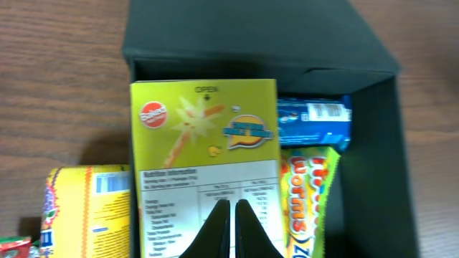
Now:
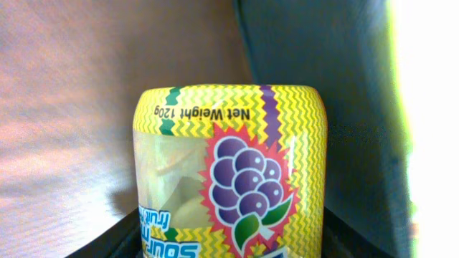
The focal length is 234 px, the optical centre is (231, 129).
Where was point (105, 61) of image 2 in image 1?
[56, 107]
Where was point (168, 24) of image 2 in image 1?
[104, 94]
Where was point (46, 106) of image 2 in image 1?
[5, 124]
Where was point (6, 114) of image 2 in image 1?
out of view
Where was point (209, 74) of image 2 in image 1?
[120, 129]
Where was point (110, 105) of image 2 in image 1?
[48, 133]
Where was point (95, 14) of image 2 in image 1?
[61, 80]
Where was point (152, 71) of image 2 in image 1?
[84, 119]
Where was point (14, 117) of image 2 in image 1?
out of view
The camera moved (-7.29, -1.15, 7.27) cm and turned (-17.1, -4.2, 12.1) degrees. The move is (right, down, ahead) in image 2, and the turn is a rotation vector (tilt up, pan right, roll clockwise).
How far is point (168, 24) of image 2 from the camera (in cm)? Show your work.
In image 1: (104, 94)
Lens distortion: small
Without the rotation = (104, 94) rotated by (17.1, 4.2, -12.1) degrees = (105, 48)
Shift in x = 105 - 168 = -63 px
Pixels from centre = 105 - 231 = -126 px
Depth = (focal length × move right - pixels from centre × move ahead) / shift = (234 × (-7.29) - (-126) × 7.27) / (-63) = (-1705.86 - (-916.02)) / (-63) = -789.84 / (-63) = 12.5 cm
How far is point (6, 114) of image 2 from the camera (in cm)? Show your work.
In image 1: out of view, so can't triangulate
Depth ≈ 11.2 cm
